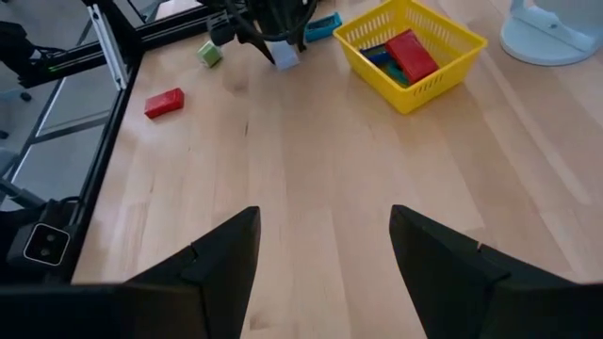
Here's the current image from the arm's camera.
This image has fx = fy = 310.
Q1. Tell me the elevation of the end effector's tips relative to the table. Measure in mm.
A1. 199

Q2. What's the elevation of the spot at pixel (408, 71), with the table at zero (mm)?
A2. 31

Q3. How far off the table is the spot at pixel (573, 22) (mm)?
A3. 36

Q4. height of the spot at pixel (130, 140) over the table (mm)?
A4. 0

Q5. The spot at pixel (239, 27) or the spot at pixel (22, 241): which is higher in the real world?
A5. spot at pixel (239, 27)

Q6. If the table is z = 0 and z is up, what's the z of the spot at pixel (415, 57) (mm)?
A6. 37

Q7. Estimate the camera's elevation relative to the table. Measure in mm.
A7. 300

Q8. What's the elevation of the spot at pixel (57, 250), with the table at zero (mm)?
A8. 23

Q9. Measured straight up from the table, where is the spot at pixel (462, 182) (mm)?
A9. 0

